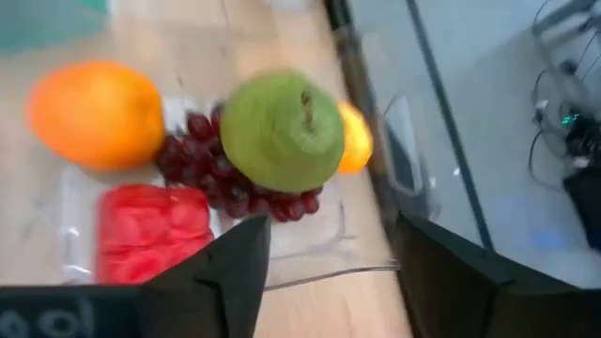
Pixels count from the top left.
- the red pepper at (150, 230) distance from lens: 0.155 meters
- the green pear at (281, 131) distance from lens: 0.155 meters
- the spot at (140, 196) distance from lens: 0.161 meters
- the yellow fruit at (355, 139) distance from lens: 0.229 meters
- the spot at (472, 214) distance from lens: 1.358 meters
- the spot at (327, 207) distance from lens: 0.290 meters
